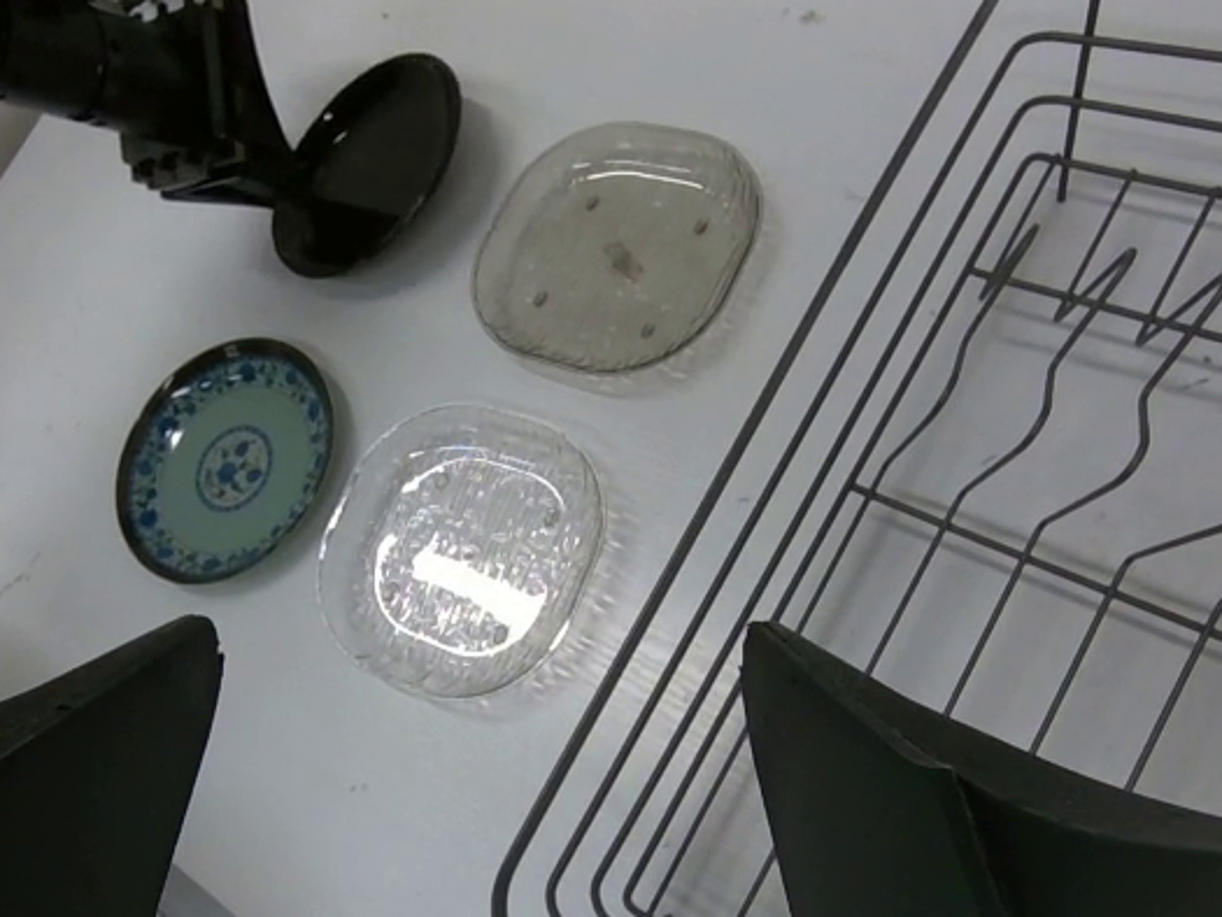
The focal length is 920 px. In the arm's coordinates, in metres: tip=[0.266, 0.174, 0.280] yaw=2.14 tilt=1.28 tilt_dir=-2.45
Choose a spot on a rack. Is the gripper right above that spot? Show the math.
Rack: at (867, 508)
Spot straight below the gripper: (743, 793)
Offset right in the picture ≈ 0.063 m
Offset up in the picture ≈ 0.115 m
Picture right, in the arm's axes = (cos(yaw), sin(yaw)) = (cos(2.14), sin(2.14)) = (-0.539, 0.842)
Picture up, in the arm's axes = (-sin(yaw), cos(yaw)) = (-0.842, -0.539)
Move = offset right * picture right + offset up * picture up = 0.063 * (-0.539, 0.842) + 0.115 * (-0.842, -0.539) = (-0.131, -0.009) m
Goal = tip + move = (0.266, 0.174) + (-0.131, -0.009) = (0.135, 0.165) m
Length of the move = sqrt((-0.131)^2 + (-0.009)^2) = 0.131 m
Lined up (within 0.02 m)? 0.131 >= 0.02, so no
